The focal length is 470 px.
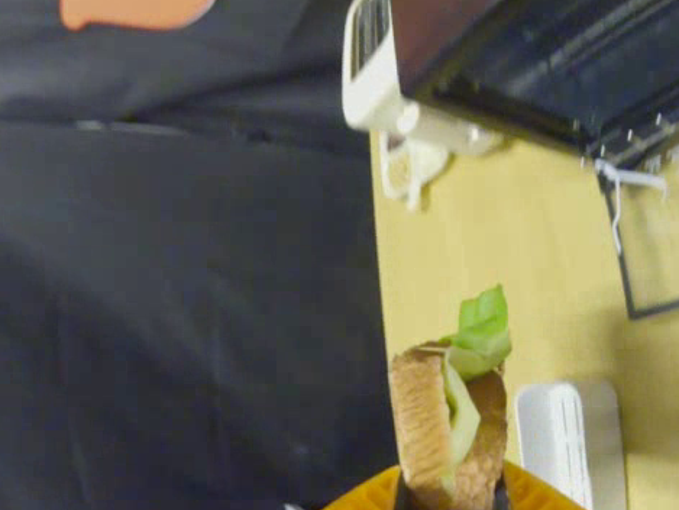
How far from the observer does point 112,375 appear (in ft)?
2.46

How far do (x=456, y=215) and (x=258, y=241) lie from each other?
1.525 ft

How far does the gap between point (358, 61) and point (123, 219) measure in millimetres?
601

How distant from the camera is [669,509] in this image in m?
0.22

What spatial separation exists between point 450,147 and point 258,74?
460mm

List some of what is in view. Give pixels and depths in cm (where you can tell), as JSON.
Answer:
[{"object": "toaster oven", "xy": [656, 5]}, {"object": "sandwich", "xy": [450, 439], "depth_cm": 11.6}]

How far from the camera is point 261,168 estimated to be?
92.3 cm

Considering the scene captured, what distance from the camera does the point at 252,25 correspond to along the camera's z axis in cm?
63.8

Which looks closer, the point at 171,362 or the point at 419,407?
the point at 419,407

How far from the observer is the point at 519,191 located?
0.44 m

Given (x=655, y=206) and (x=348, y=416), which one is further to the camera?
(x=348, y=416)

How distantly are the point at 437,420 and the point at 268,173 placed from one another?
0.86m

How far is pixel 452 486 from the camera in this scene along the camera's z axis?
0.361 ft

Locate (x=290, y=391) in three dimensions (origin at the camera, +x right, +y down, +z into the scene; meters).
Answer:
(-0.104, 0.295, 0.858)

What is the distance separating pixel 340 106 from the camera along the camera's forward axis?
800 millimetres

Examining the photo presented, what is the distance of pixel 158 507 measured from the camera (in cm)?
71.3

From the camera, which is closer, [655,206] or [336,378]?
[655,206]

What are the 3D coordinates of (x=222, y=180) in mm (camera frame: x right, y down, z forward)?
(-236, -168, 891)
